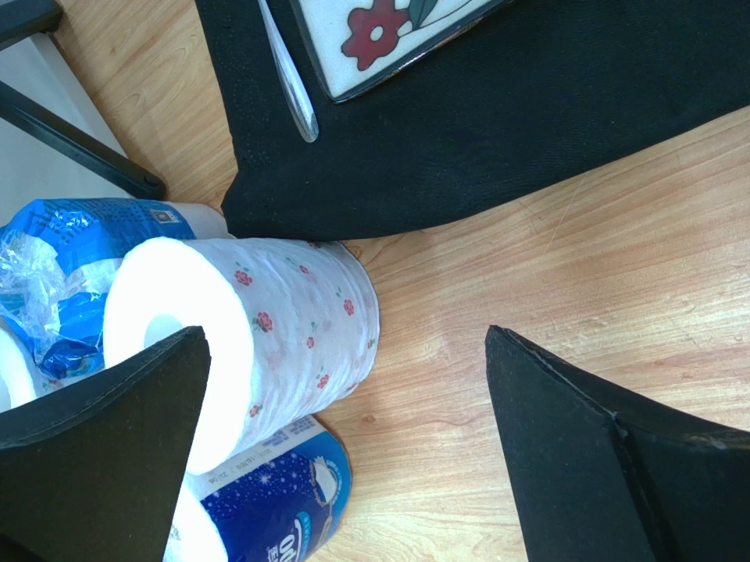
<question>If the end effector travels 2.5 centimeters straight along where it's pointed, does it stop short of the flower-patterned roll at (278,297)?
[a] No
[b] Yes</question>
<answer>b</answer>
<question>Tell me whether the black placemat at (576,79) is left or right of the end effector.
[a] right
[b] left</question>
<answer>a</answer>
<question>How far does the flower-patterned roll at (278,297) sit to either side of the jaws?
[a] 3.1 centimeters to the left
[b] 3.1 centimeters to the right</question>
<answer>a</answer>
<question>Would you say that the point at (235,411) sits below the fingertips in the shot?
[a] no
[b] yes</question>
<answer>b</answer>
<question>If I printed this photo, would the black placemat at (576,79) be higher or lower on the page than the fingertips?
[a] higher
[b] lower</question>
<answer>a</answer>
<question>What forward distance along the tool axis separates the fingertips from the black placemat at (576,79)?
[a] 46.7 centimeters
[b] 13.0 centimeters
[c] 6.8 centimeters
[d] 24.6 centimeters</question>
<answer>b</answer>
